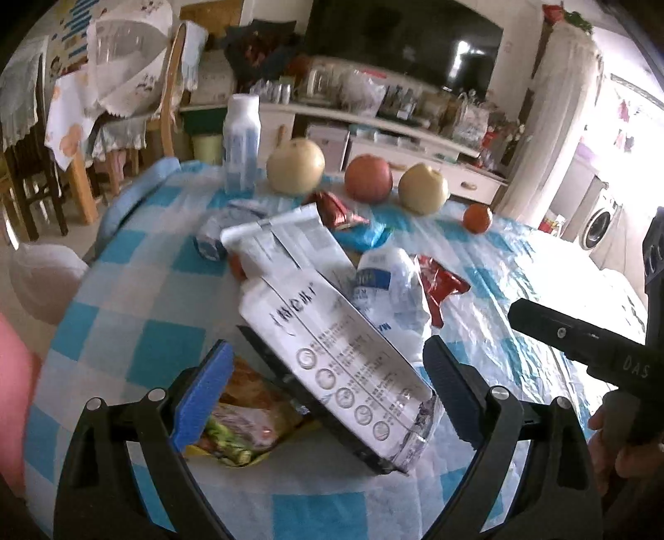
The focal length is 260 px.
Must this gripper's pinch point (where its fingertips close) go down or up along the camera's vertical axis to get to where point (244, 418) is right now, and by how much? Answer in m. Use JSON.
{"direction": "down", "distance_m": 0.036}

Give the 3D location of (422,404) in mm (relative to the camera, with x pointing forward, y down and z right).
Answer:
(131, 80, 57)

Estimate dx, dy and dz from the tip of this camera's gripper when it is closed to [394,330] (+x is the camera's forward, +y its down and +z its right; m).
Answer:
(0.037, 0.006, 0.046)

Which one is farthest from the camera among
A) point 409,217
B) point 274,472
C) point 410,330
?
point 409,217

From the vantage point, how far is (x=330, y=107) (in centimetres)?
111.4

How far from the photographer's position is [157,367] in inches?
5.58

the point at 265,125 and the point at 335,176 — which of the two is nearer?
the point at 335,176

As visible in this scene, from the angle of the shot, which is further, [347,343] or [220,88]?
[220,88]

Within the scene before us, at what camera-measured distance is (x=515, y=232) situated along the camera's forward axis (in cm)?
43.6

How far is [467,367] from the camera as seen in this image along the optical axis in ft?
0.27

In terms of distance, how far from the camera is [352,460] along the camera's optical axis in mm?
126

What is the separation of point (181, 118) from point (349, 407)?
1546 millimetres

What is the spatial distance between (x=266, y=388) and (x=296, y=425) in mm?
27

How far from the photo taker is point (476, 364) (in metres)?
0.19

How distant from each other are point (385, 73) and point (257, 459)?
168.0 cm

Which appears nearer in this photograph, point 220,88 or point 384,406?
point 384,406

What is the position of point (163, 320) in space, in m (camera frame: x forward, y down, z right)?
(0.170, 0.039, -0.131)

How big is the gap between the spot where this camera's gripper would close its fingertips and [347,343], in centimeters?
1.1

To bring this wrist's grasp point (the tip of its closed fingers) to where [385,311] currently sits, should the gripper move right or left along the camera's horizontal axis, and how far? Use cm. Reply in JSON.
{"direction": "right", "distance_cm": 4.1}

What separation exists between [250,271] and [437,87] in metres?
1.71

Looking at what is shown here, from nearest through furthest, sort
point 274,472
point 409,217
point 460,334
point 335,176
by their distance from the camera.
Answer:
point 274,472
point 460,334
point 409,217
point 335,176

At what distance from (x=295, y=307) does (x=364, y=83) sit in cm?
128.0

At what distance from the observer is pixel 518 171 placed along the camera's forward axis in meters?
1.30

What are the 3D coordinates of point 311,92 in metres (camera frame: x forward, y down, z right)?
(1.039, -0.882, -0.081)

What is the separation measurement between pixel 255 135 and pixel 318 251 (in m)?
0.20

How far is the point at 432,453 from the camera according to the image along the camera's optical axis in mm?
132

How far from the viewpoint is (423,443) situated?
11.5 cm
